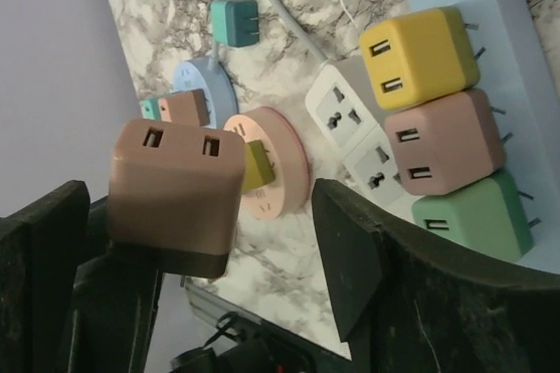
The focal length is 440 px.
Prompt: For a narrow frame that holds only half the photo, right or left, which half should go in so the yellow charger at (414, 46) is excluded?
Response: left

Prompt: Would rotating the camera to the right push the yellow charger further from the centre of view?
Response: no

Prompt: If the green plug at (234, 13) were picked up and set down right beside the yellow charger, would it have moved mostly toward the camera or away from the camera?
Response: toward the camera

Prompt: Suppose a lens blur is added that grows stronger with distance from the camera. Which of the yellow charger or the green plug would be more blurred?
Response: the green plug

